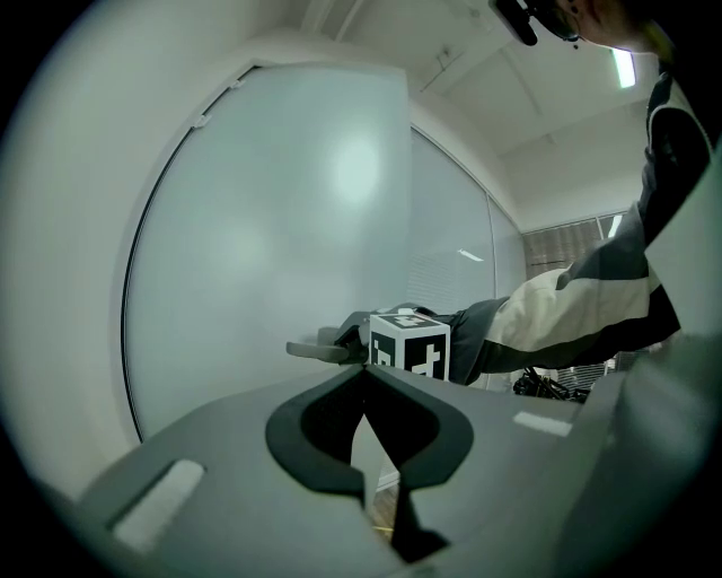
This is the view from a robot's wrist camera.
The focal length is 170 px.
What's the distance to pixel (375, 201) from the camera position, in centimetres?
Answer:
71.5 centimetres
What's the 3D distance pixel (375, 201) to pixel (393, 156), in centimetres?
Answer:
34.4 centimetres
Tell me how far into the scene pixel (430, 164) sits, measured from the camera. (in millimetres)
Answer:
923 millimetres
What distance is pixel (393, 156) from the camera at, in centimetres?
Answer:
77.8 centimetres
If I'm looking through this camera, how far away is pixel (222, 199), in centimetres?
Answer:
44.7 centimetres
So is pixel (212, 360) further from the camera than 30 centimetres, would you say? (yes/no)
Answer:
yes
